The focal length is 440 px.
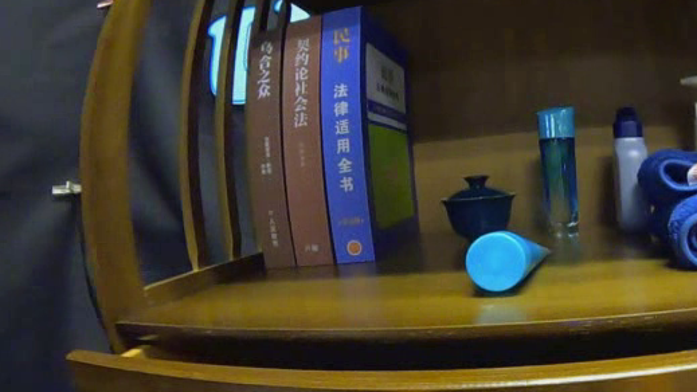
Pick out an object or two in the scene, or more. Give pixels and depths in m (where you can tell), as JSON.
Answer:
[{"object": "white bottle", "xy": [630, 169]}, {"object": "blue bottle", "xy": [558, 171], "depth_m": 0.380}, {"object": "countertop", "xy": [607, 297], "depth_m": 0.165}, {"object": "light blue tube", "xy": [502, 259], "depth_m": 0.204}, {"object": "dark lidded cup", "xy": [478, 207], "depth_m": 0.384}]

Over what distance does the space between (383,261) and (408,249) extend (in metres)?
0.059

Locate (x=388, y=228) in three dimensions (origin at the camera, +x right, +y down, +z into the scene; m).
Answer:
(0.039, 0.036, 0.424)

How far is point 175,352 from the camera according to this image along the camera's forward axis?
233mm

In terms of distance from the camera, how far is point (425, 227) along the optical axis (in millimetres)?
531

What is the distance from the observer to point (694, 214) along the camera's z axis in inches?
6.84

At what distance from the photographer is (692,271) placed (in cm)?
17.3

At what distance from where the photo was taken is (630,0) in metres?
0.423

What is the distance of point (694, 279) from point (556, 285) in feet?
0.238

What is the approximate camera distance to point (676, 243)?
183 millimetres

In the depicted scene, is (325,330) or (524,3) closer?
(325,330)

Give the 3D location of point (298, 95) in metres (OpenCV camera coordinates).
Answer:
(-0.052, -0.104, 0.400)

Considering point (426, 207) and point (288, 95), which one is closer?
point (288, 95)

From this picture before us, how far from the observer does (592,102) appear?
17.47 inches

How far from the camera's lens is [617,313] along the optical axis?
0.142 metres

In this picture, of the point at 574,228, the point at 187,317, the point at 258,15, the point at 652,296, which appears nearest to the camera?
the point at 652,296

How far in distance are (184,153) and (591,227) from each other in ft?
1.320

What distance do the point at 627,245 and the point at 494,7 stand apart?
0.388 meters
